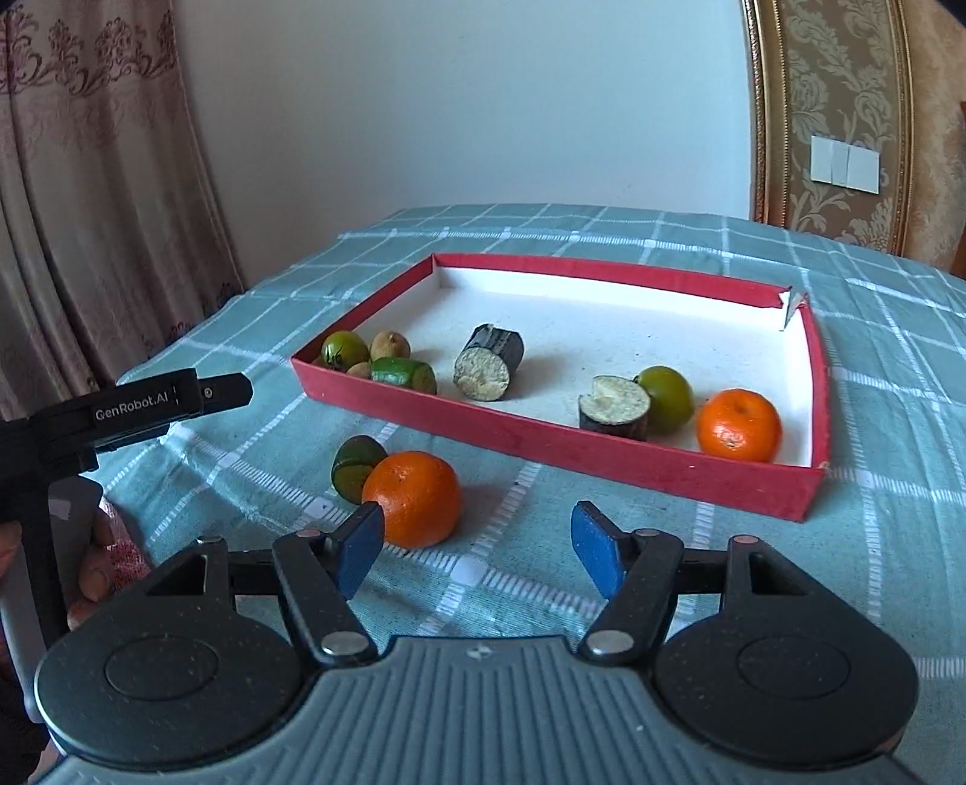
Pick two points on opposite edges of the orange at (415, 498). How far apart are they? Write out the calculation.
Physical span: about 4.3 cm
Opposite edges: (390, 455), (440, 541)
Apparent span = sqrt((440 - 390)^2 + (541 - 455)^2) = 99 px
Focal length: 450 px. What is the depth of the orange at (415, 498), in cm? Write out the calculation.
Depth = focal length * physical span / apparent span = 450 * 4.3 / 99 = 19.5 cm
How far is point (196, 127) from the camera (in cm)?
83.1
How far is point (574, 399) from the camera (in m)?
0.265
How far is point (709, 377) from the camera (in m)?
0.263
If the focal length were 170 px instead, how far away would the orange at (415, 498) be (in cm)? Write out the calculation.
Depth = focal length * physical span / apparent span = 170 * 4.3 / 99 = 7.4 cm
